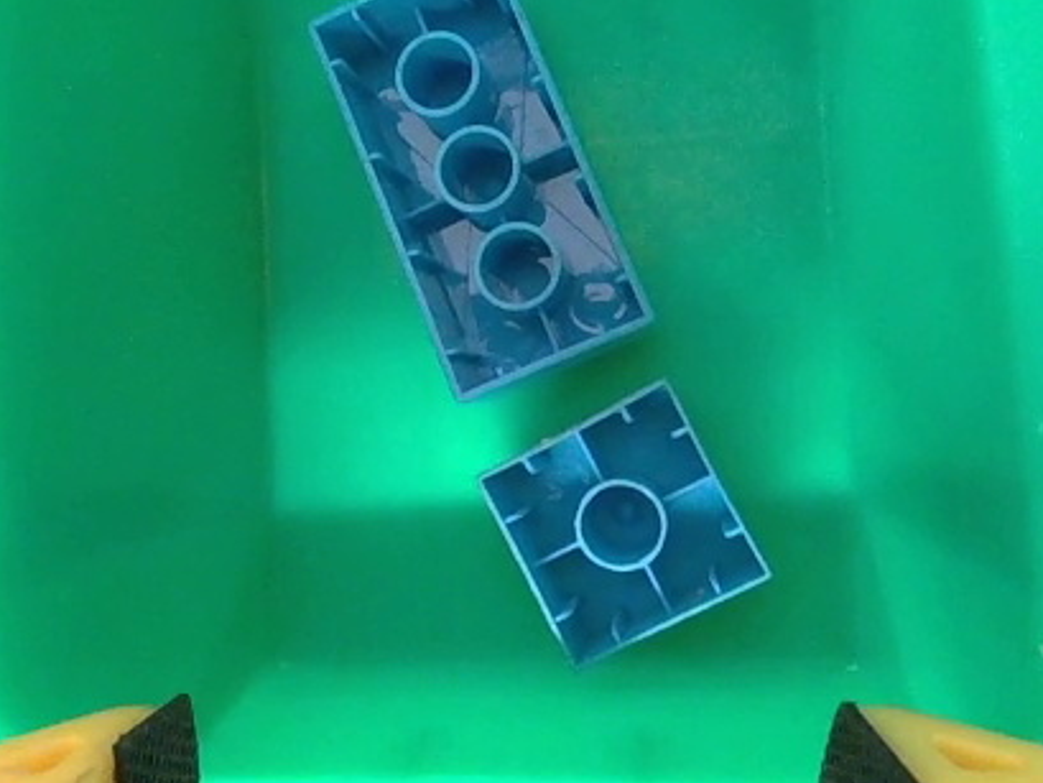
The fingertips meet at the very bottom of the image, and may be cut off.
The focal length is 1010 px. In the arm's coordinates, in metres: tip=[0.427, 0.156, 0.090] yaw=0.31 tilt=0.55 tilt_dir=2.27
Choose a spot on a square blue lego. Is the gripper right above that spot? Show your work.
Square blue lego: at (620, 521)
Spot straight below the gripper: (590, 634)
Offset right in the picture ≈ 0.005 m
Offset up in the picture ≈ 0.016 m
Picture right, in the arm's axes = (cos(yaw), sin(yaw)) = (cos(0.31), sin(0.31)) = (0.952, 0.305)
Picture up, in the arm's axes = (-sin(yaw), cos(yaw)) = (-0.305, 0.952)
Move = offset right * picture right + offset up * picture up = 0.005 * (0.952, 0.305) + 0.016 * (-0.305, 0.952) = (0.000, 0.017) m
Goal = tip + move = (0.427, 0.156) + (0.000, 0.017) = (0.427, 0.173) m
Distance to move = sqrt(0.000^2 + 0.017^2) = 0.017 m
Lined up (within 0.02 m)? 0.017 < 0.02, so yes
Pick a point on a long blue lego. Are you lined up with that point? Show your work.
Long blue lego: at (480, 164)
Spot straight below the gripper: (590, 634)
Offset right in the picture ≈ -0.015 m
Offset up in the picture ≈ 0.070 m
Picture right, in the arm's axes = (cos(yaw), sin(yaw)) = (cos(0.31), sin(0.31)) = (0.952, 0.305)
Picture up, in the arm's axes = (-sin(yaw), cos(yaw)) = (-0.305, 0.952)
Move = offset right * picture right + offset up * picture up = -0.015 * (0.952, 0.305) + 0.070 * (-0.305, 0.952) = (-0.036, 0.062) m
Goal = tip + move = (0.427, 0.156) + (-0.036, 0.062) = (0.391, 0.218) m
Distance to move = sqrt((-0.036)^2 + 0.062^2) = 0.072 m
Lined up (within 0.02 m)? 0.072 >= 0.02, so no
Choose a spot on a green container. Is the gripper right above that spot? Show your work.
Green container: at (16, 266)
Spot straight below the gripper: (590, 634)
Offset right in the picture ≈ -0.056 m
Offset up in the picture ≈ 0.048 m
Picture right, in the arm's axes = (cos(yaw), sin(yaw)) = (cos(0.31), sin(0.31)) = (0.952, 0.305)
Picture up, in the arm's axes = (-sin(yaw), cos(yaw)) = (-0.305, 0.952)
Move = offset right * picture right + offset up * picture up = -0.056 * (0.952, 0.305) + 0.048 * (-0.305, 0.952) = (-0.068, 0.029) m
Goal = tip + move = (0.427, 0.156) + (-0.068, 0.029) = (0.359, 0.185) m
Distance to move = sqrt((-0.068)^2 + 0.029^2) = 0.074 m
Lined up (within 0.02 m)? 0.074 >= 0.02, so no
